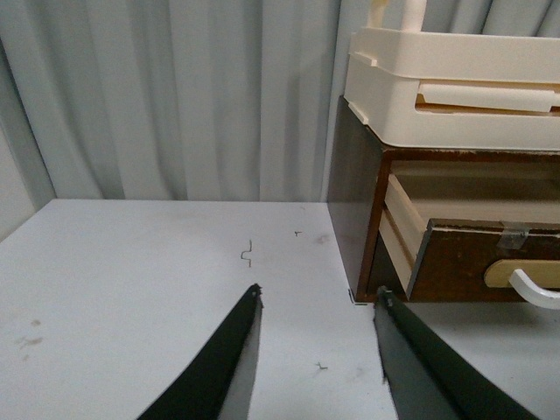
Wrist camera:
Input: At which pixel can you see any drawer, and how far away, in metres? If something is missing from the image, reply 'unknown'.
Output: (459, 263), 0.272 metres
